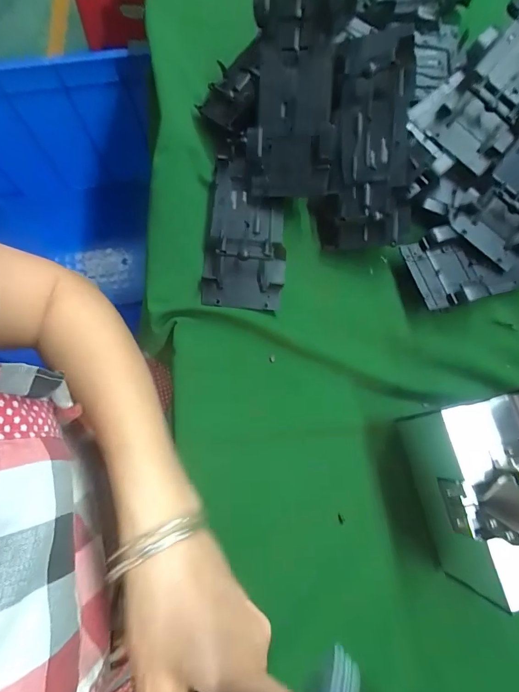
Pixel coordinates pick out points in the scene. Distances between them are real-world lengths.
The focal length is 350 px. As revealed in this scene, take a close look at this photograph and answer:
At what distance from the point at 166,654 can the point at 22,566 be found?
0.08 metres

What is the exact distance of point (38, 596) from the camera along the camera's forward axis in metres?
0.17

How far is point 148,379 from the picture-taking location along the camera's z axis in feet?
0.87

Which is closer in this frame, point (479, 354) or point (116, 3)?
point (479, 354)

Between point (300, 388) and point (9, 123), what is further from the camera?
point (9, 123)

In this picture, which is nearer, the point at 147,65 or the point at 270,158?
the point at 270,158

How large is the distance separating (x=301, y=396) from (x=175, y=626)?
189mm

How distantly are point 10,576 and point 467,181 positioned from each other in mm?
472

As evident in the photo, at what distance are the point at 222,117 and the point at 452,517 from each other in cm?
41.9

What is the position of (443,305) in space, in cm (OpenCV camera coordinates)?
(17.3, -3.6, 32.1)

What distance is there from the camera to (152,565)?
0.593 feet

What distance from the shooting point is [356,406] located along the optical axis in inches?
12.13

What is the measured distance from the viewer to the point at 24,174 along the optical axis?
869 millimetres

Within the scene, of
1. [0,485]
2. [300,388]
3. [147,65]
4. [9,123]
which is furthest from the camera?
[9,123]

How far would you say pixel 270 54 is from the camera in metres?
0.34

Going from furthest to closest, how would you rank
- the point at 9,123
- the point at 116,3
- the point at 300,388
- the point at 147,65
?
the point at 116,3
the point at 9,123
the point at 147,65
the point at 300,388

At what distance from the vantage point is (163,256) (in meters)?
0.36

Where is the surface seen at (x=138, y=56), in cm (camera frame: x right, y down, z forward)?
(-21.5, -51.8, 65.8)

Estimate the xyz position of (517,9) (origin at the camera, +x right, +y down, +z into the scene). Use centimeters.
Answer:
(25.1, -32.4, 33.9)

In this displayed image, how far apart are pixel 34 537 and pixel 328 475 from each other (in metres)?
0.21

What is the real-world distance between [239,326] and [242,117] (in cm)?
21.5

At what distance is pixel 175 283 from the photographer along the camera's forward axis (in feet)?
1.13

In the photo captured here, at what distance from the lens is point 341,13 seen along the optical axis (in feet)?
1.10
